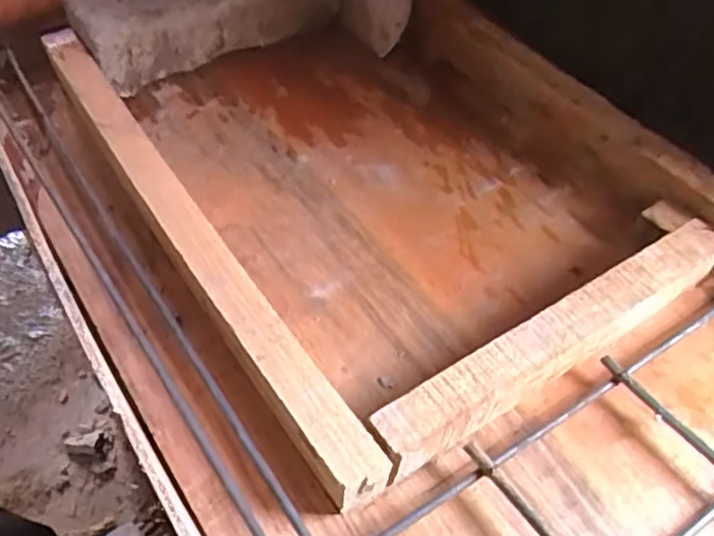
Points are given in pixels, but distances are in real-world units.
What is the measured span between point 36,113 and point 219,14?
0.219 meters

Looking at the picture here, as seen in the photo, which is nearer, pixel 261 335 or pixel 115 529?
pixel 261 335

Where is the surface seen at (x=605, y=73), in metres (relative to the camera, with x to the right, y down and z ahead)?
(0.286, -0.224, 0.774)

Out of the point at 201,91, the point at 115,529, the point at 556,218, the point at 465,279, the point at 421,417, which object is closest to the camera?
the point at 421,417

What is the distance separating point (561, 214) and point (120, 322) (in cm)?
40.8

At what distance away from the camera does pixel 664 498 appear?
458 millimetres

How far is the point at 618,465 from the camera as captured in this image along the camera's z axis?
1.567 ft

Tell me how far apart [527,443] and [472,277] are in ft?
0.496

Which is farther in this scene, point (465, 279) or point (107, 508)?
point (107, 508)

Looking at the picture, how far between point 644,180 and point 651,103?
7.23 inches

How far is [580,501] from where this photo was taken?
0.453 m

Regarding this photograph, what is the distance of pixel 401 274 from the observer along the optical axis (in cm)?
56.5

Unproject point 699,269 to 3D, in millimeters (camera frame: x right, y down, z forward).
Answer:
(266, 1, 527)

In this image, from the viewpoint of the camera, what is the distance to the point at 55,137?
637 mm

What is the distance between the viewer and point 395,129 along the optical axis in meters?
0.695

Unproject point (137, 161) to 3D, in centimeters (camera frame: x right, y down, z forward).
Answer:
(-19.2, -9.3, 56.2)

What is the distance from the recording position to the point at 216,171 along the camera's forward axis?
24.81 inches

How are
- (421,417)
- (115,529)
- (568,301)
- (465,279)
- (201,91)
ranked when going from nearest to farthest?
1. (421,417)
2. (568,301)
3. (465,279)
4. (201,91)
5. (115,529)

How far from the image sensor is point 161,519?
1.274 m

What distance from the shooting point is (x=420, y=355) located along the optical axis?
514 mm

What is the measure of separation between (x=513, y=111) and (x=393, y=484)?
1.418 feet

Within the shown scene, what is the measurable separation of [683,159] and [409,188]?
9.79 inches

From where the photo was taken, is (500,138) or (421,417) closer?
(421,417)
